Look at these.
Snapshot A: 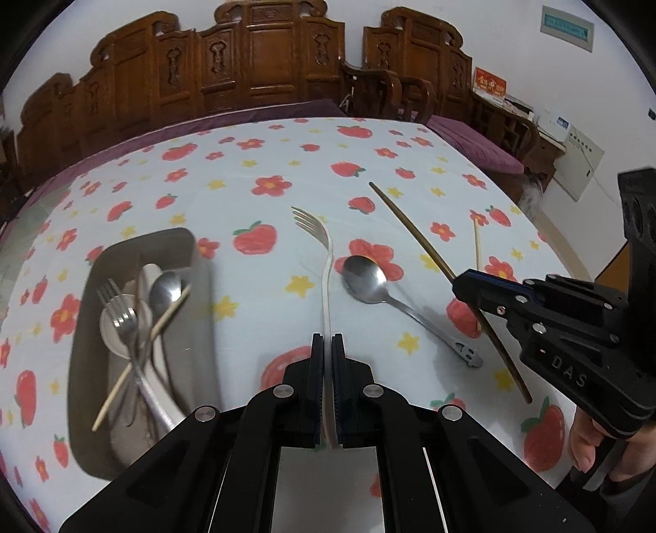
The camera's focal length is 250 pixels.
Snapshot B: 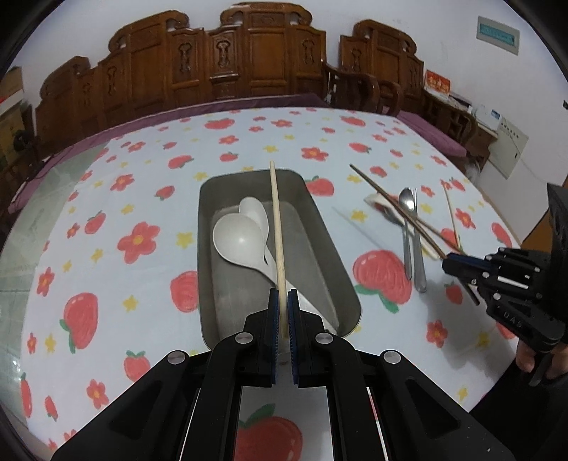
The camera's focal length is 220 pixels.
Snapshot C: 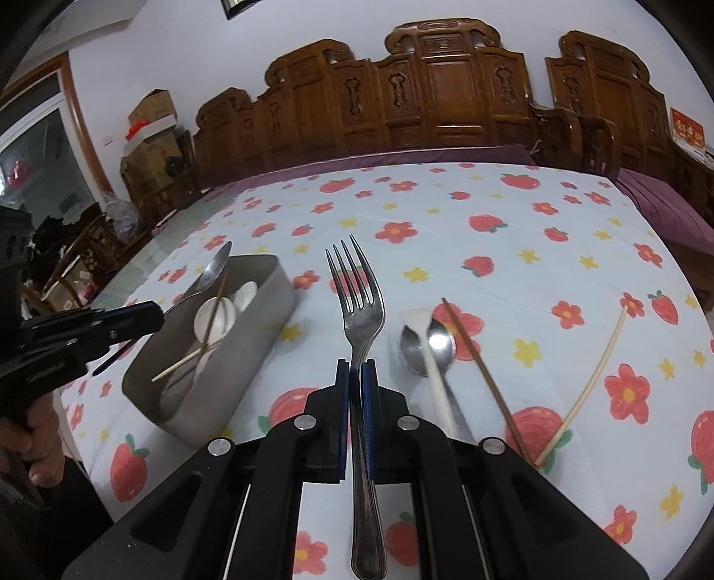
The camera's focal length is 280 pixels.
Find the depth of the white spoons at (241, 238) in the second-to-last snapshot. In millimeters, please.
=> Maybe 233 millimeters.
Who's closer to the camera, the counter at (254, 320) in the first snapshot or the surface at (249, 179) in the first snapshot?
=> The counter at (254, 320) in the first snapshot sits closer.
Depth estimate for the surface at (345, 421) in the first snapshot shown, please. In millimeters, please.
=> Depth: 70 millimeters.
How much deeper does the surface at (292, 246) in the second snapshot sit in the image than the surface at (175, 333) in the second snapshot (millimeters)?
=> The surface at (292, 246) in the second snapshot is 71 millimeters farther back.
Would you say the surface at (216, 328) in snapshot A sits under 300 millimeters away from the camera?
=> Yes
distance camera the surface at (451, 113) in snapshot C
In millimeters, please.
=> The depth is 926 millimeters.
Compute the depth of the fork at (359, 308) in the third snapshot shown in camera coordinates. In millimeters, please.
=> That's 146 millimeters.
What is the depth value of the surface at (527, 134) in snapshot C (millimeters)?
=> Maybe 825 millimeters.
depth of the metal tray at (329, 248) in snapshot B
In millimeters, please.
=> The metal tray at (329, 248) in snapshot B sits about 204 millimeters away.
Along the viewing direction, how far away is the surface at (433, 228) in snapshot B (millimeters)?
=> The camera is 294 millimeters from the surface at (433, 228) in snapshot B.
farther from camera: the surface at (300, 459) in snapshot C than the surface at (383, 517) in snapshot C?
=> No
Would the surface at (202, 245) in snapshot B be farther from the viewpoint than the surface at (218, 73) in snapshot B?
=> No
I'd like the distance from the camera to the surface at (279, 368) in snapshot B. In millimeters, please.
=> Roughly 172 millimeters from the viewpoint.
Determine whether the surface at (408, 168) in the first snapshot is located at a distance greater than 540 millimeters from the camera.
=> No
